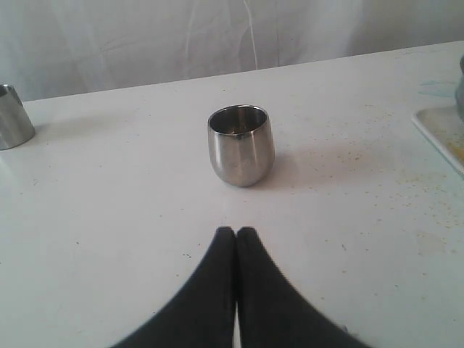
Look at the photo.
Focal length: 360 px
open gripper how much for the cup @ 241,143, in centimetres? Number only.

6.9

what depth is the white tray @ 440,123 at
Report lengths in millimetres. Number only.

459

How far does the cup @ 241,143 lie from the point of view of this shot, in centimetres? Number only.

36.0

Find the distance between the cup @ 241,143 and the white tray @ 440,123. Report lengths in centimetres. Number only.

27.6

